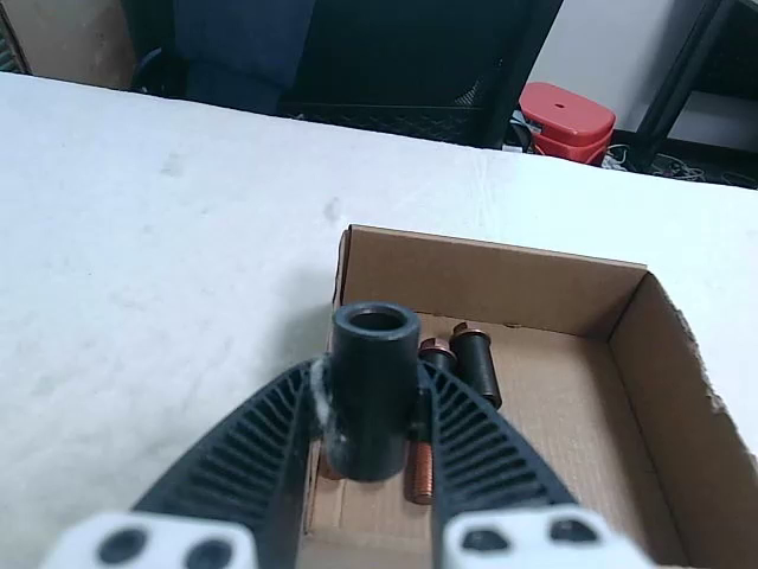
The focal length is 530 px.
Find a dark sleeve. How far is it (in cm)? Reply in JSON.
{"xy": [373, 345], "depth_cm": 11.2}
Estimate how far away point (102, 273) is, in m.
0.28
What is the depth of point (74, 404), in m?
0.22
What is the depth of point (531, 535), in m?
0.07
